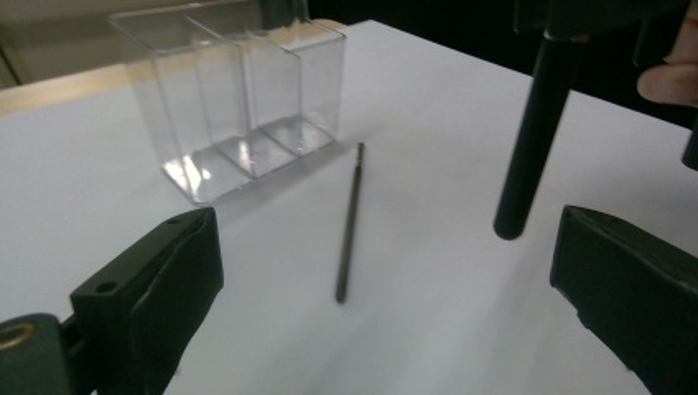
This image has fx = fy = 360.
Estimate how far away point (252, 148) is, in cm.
23.2
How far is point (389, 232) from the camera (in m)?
0.23
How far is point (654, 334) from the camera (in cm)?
6.5
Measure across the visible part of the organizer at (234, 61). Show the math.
Actual size ≈ 13.3 cm
Edges: (144, 115), (343, 45)
Apparent size = √((343 - 144)² + (115 - 45)²) = 211 px
